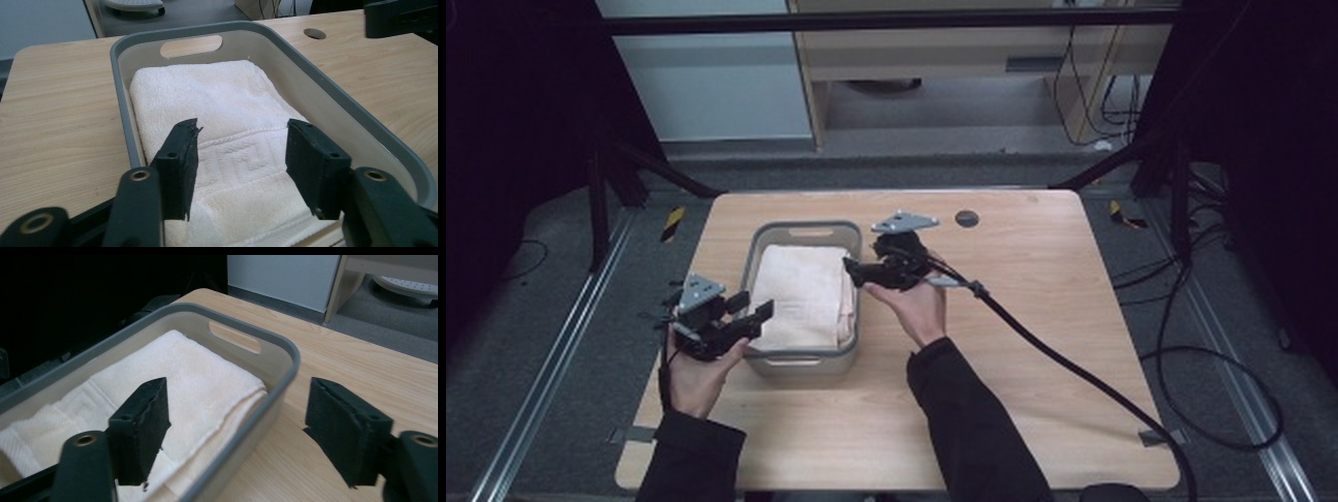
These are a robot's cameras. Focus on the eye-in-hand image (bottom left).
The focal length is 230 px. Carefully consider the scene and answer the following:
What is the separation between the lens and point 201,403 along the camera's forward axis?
0.223 m

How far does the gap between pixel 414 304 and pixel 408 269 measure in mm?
547

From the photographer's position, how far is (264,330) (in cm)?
23.9

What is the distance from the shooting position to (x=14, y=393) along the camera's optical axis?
20.6 centimetres

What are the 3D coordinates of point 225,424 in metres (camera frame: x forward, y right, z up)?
(0.207, 0.006, -0.043)

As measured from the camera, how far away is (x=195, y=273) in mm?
1157

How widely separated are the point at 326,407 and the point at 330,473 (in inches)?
6.65

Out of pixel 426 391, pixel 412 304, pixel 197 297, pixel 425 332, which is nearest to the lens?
pixel 426 391

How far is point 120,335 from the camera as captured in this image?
26.1 cm

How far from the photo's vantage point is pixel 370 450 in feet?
0.218

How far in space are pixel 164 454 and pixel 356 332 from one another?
1369 mm

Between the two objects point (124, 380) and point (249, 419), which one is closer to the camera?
point (249, 419)

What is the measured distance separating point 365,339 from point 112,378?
133.2 cm

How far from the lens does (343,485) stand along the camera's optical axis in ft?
0.680

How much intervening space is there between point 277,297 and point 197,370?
1350 mm

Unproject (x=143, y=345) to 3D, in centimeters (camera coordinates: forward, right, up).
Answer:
(28.8, -9.7, 4.3)

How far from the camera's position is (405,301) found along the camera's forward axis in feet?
4.607

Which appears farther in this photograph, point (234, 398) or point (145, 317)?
point (145, 317)

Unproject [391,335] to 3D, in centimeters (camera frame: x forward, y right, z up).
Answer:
(119.6, 92.7, 23.3)

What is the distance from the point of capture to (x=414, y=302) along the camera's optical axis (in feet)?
4.516

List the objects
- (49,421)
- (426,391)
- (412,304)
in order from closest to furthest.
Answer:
(49,421), (426,391), (412,304)

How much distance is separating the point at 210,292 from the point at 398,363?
0.373 meters

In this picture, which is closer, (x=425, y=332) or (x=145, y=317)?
(x=145, y=317)
